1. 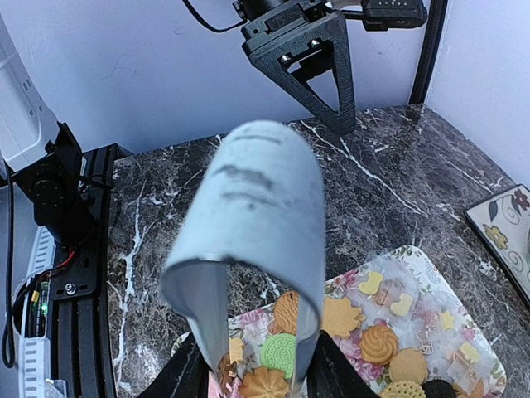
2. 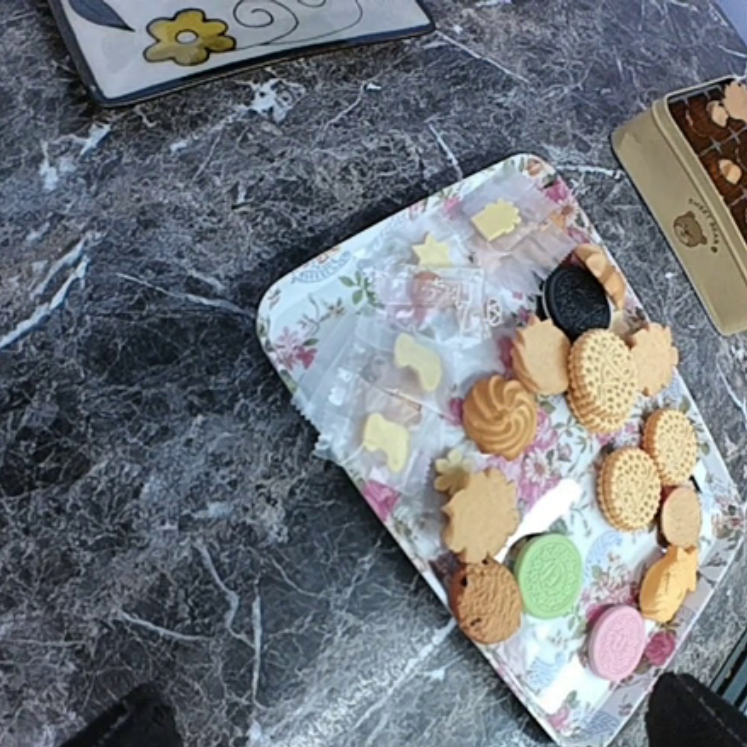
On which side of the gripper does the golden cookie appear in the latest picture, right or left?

right

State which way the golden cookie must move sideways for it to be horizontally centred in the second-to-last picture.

left

